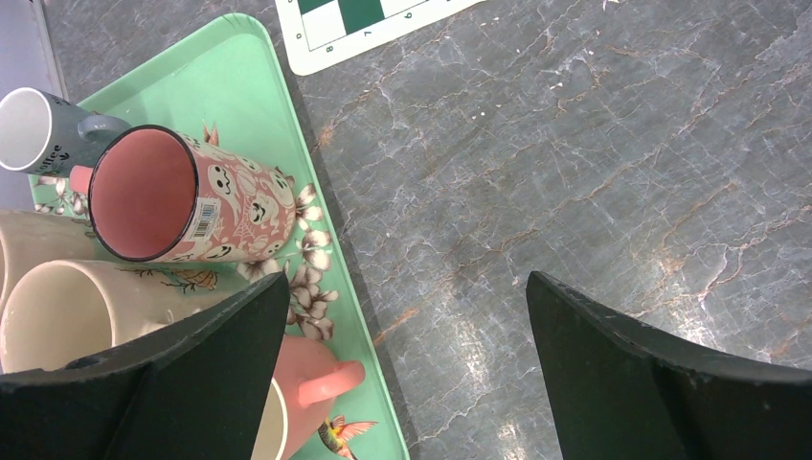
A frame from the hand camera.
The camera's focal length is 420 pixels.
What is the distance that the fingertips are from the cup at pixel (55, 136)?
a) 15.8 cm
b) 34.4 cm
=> b
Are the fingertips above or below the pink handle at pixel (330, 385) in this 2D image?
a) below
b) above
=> b
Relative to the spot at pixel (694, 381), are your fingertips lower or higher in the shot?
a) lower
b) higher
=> b
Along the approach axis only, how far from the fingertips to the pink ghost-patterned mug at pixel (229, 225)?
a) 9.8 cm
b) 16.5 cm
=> a
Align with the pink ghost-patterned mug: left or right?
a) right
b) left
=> b
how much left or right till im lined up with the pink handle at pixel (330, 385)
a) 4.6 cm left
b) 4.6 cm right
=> a
